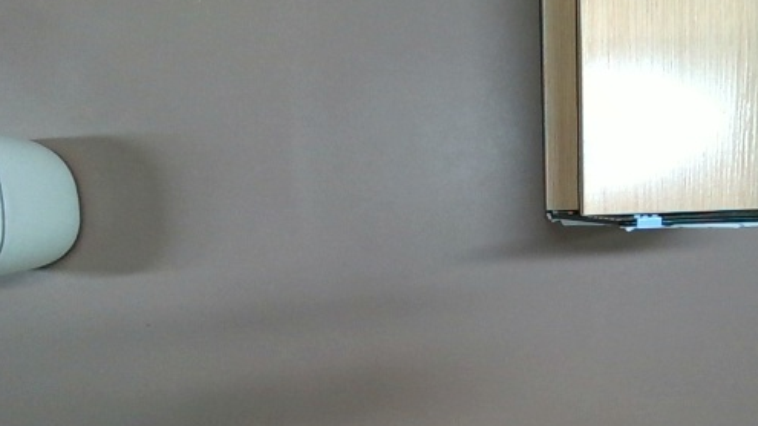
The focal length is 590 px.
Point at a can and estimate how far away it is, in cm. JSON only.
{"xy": [14, 204], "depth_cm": 48.8}
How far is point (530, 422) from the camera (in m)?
0.641
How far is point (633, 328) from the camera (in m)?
0.632
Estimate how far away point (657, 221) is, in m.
0.367
